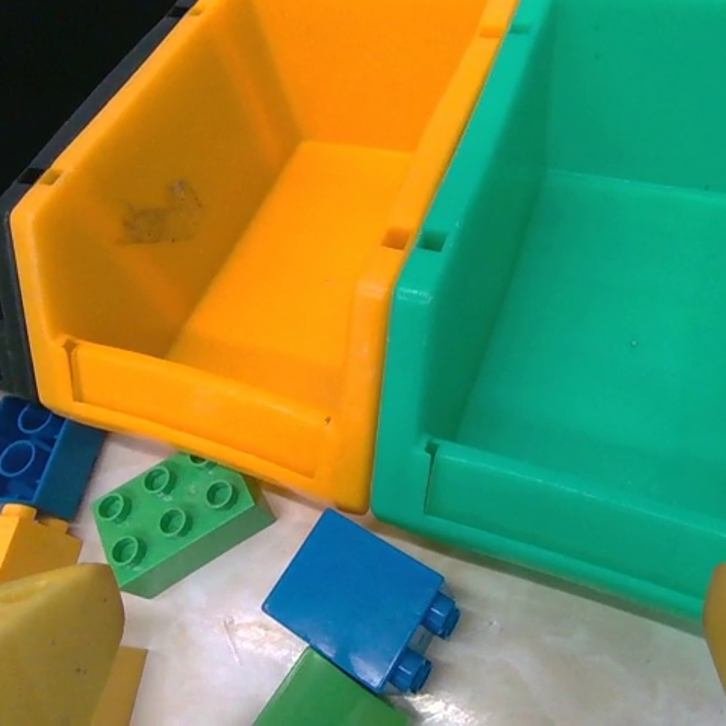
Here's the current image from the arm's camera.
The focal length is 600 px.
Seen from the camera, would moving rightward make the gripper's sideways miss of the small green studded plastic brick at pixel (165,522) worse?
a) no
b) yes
b

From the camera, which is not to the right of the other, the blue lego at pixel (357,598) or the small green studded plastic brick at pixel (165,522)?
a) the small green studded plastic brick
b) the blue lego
a

